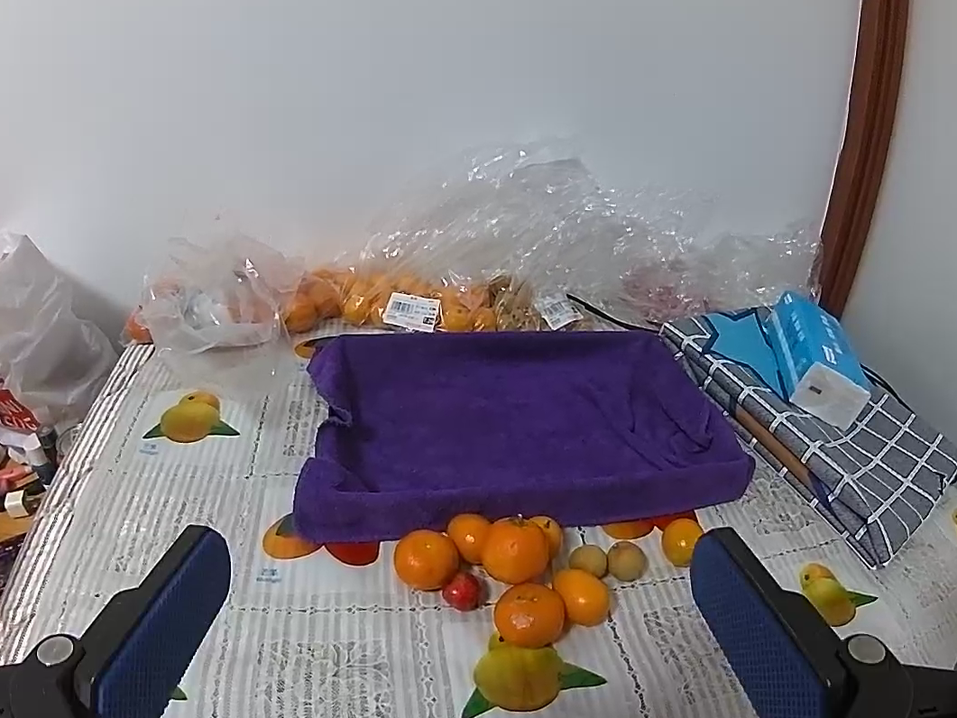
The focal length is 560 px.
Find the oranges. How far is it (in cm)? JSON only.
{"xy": [517, 550], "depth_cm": 31.6}
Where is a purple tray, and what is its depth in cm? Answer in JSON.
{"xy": [517, 415], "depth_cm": 48.9}
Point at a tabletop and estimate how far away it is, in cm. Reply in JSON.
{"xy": [381, 704], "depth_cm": 26.8}
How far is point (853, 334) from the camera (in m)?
0.715
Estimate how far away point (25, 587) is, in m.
0.283
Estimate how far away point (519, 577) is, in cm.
31.4
